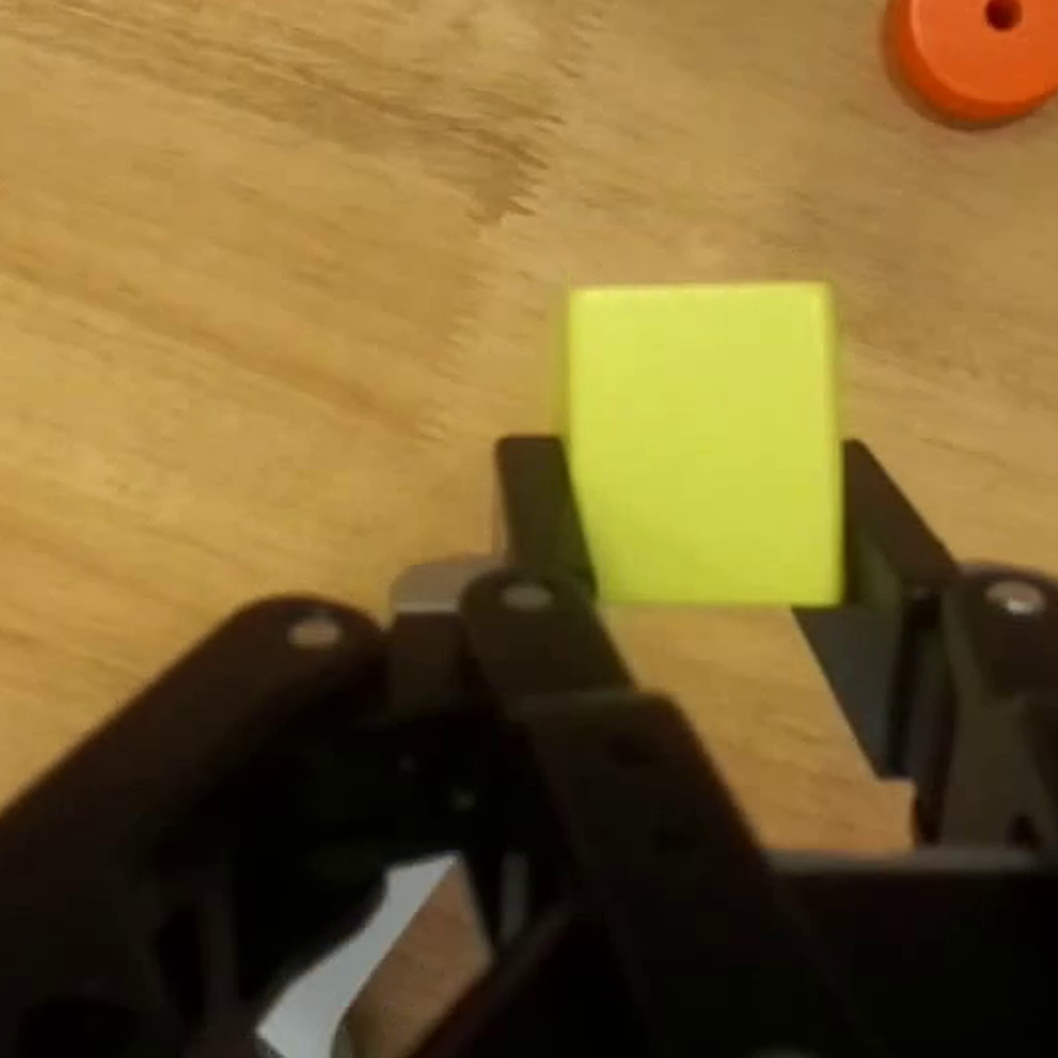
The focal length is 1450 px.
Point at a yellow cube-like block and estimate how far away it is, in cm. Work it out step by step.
Location: (697, 385)
Edge pixels: (701, 287), (701, 603)
Size in pixels = 603 - 287 = 316 px
Actual size ≈ 3.3 cm
Depth = focal length · actual size / size in pixels = 1450 · 3.3 / 316 = 15.1 cm
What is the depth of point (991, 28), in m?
0.275
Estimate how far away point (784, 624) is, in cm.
28.4
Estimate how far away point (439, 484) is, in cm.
28.5
